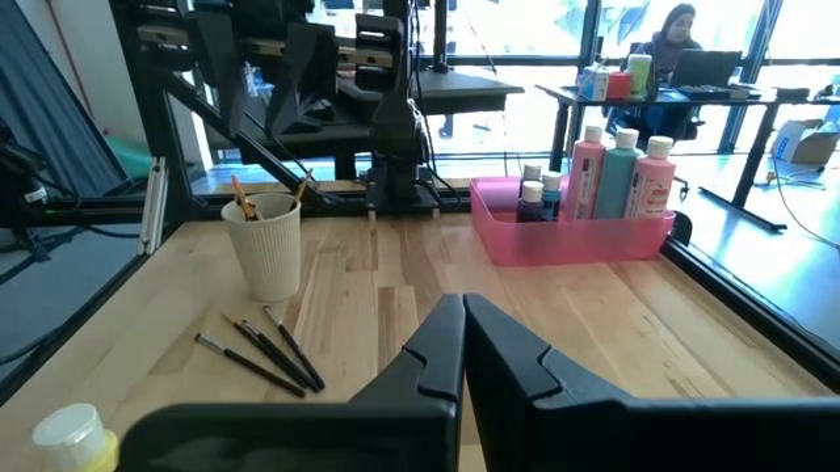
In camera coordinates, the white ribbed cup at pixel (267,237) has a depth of 44.7 centimeters.
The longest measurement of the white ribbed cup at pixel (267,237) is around 12.3 centimeters.
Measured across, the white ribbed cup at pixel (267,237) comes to 6.8 centimeters.
